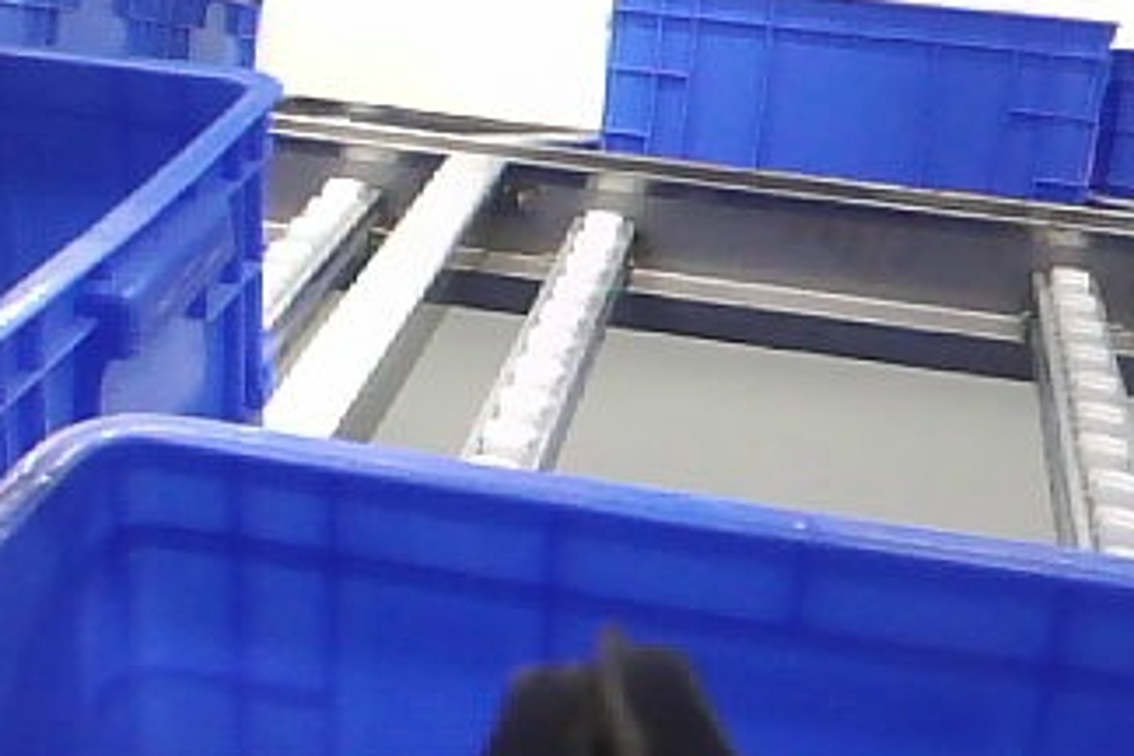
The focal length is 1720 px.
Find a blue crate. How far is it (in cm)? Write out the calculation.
Location: (876, 92)
Endpoints: (609, 64), (1096, 113)
Span in pixels = sqrt((1096 - 609)**2 + (113 - 64)**2) = 489 px
Actual span ~ 42.2 cm
Depth = focal length * actual span / span in pixels = 1720 * 42.2 / 489 = 148.4 cm
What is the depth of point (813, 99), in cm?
150.9
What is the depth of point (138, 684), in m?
0.525
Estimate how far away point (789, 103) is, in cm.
151.2
